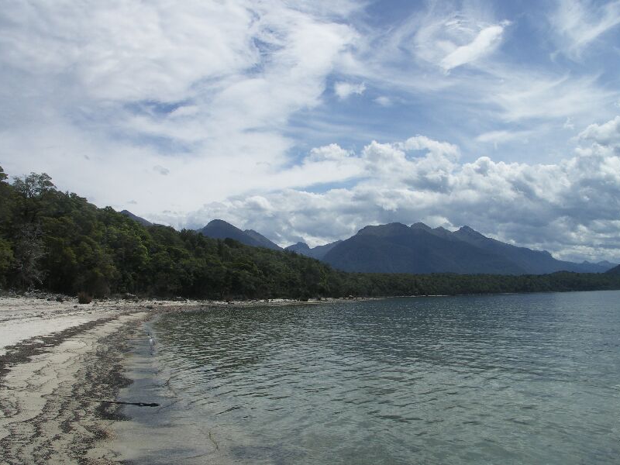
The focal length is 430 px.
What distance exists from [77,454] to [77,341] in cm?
2269

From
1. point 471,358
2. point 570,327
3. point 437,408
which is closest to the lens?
point 437,408

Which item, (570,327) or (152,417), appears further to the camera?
(570,327)

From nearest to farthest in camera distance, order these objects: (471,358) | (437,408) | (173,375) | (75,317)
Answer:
(437,408), (173,375), (471,358), (75,317)

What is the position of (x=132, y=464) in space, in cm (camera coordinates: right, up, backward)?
(-461, -606, -1141)

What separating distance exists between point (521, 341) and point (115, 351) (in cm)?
3797

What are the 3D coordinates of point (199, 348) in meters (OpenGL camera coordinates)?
(-9.22, -9.73, -36.49)

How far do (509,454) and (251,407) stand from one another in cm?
1037

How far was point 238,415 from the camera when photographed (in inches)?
700

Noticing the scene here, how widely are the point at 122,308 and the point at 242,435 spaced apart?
65.9m

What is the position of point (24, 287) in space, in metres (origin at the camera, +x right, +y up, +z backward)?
(-49.96, -9.75, -77.12)

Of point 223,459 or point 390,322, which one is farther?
point 390,322

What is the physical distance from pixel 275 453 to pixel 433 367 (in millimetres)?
18294

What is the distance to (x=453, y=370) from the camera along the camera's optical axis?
91.8ft

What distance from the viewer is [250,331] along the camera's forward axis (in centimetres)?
5251

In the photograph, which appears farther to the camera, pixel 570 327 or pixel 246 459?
pixel 570 327

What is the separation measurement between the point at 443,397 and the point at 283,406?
7.95 meters

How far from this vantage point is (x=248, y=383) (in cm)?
2379

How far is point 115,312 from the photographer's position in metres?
64.4

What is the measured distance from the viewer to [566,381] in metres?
24.6

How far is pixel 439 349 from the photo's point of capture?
37.8 metres

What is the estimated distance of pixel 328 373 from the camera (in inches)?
1055

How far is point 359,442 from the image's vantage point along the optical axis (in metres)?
14.9
